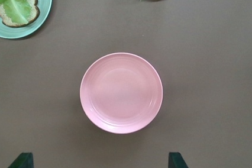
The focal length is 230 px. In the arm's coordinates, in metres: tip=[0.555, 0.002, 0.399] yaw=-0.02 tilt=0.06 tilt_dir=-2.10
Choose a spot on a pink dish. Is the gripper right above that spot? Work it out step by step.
Pink dish: pixel (121, 93)
Where the gripper would land: (116, 73)
Error right in the picture ~ 0.012 m
Error up in the picture ~ -0.048 m
Picture right, in the arm's axes = (cos(yaw), sin(yaw)) = (cos(-0.02), sin(-0.02)) = (1.000, -0.020)
Picture up, in the arm's axes = (-sin(yaw), cos(yaw)) = (0.020, 1.000)
Move = error right * picture right + error up * picture up = 0.012 * (1.000, -0.020) + (-0.048) * (0.020, 1.000) = (0.011, -0.048) m
Goal = tip + move = (0.555, 0.002) + (0.011, -0.048) = (0.566, -0.046) m
Distance to move = sqrt(0.011**2 + (-0.048)**2) = 0.049 m
Lined up (within 0.02 m)? 0.049 >= 0.02, so no
